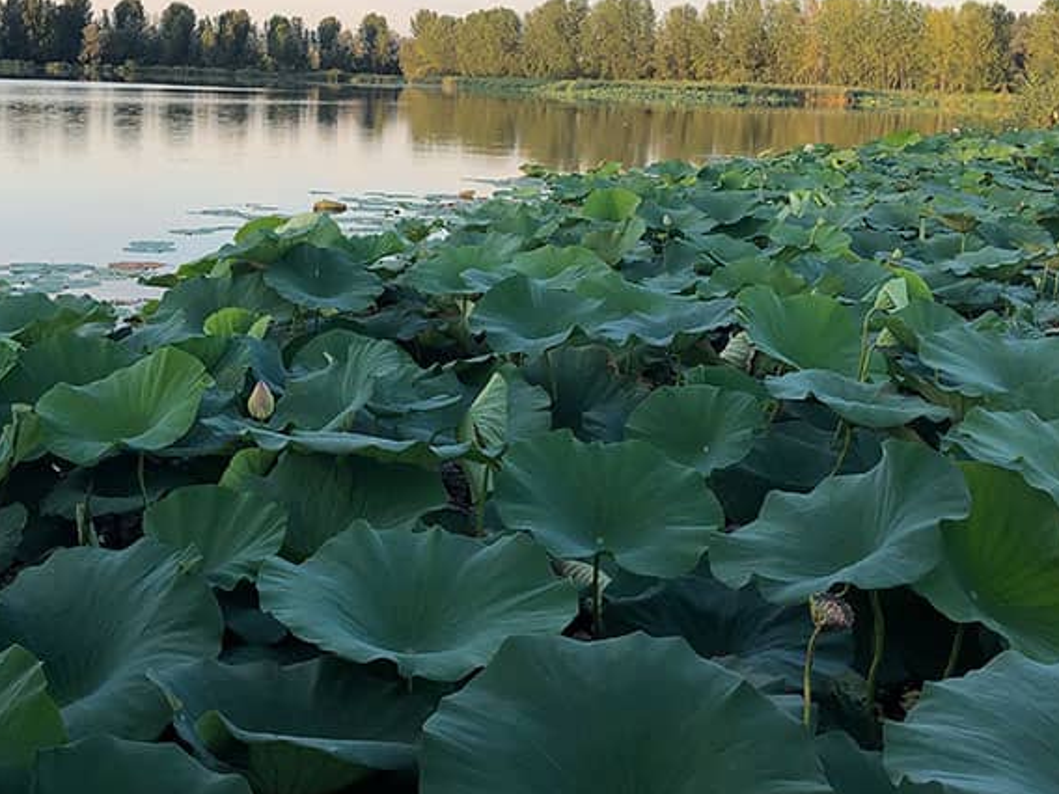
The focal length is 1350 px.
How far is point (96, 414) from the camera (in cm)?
207.9
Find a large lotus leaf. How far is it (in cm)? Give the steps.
Pixel: (416, 597)
Edge pixels: (260, 597), (577, 601)
Span in pixels = √((577 − 260)² + (601 − 597)²) = 317 px
True span ≈ 47.0 cm
Distance from the camera = focal length × true span ÷ span in pixels = 1350 × 47.0 ÷ 317 = 200.2 cm
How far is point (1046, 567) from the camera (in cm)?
199.9
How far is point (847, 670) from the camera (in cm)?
201.0
